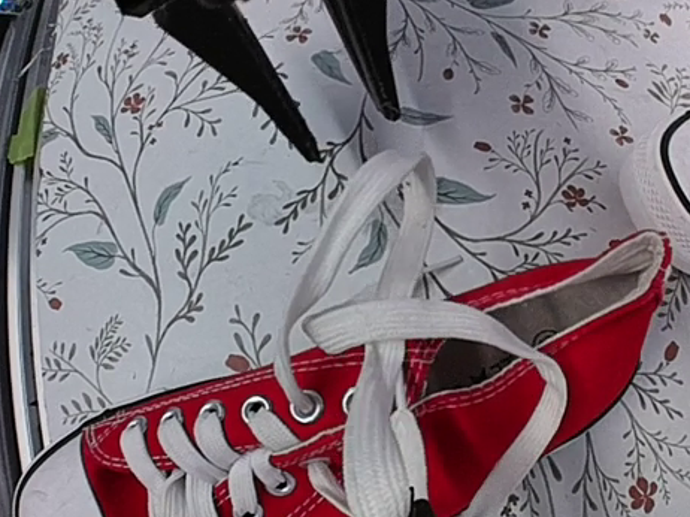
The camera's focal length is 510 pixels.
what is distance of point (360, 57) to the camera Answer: 168 mm.
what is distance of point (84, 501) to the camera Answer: 145 mm.
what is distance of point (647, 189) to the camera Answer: 174 mm.
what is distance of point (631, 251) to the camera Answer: 132 mm.
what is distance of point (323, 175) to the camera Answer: 235 mm.
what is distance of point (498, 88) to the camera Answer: 245 mm.
